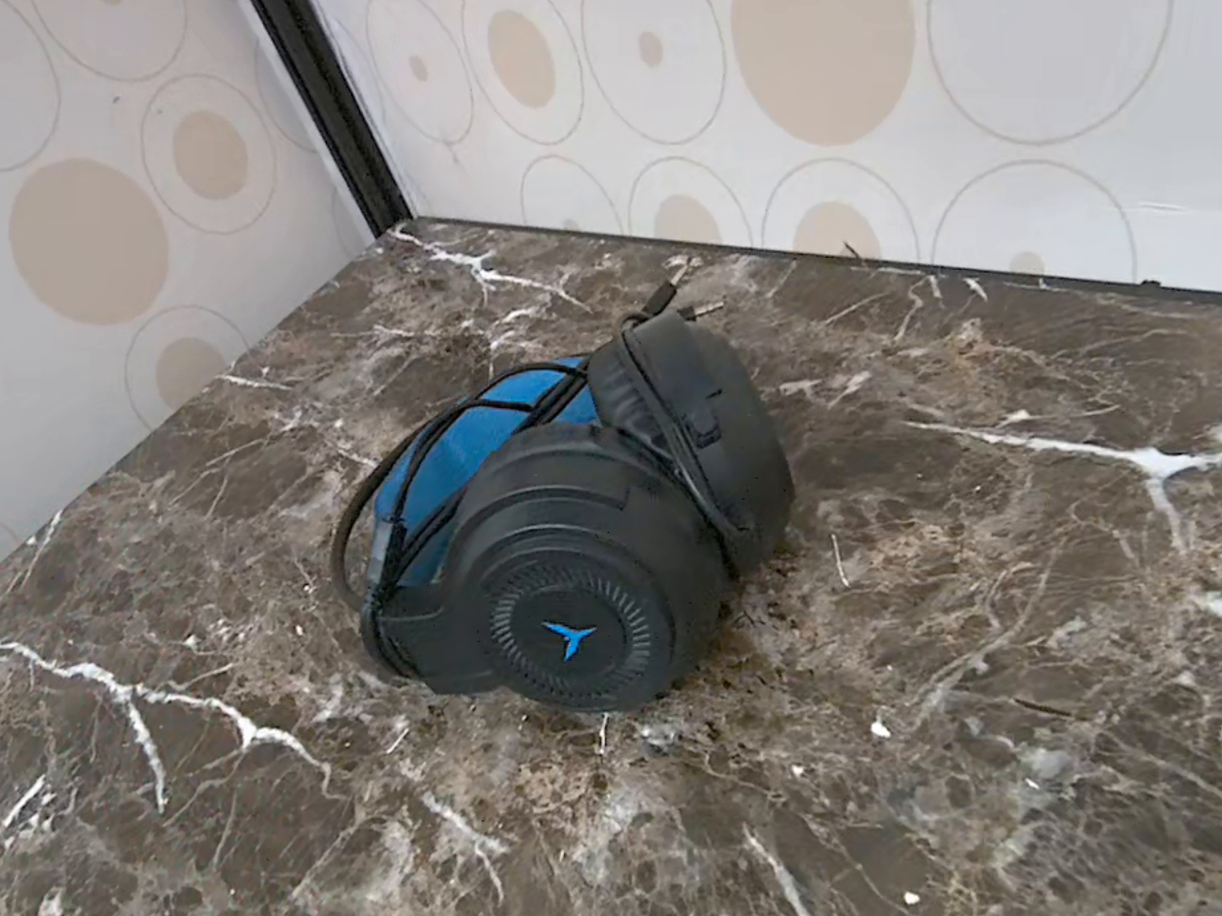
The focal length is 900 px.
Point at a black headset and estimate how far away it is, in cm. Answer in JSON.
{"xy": [572, 533], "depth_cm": 28.7}
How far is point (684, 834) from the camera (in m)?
0.308
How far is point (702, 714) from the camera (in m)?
0.336
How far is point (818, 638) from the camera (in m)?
0.340
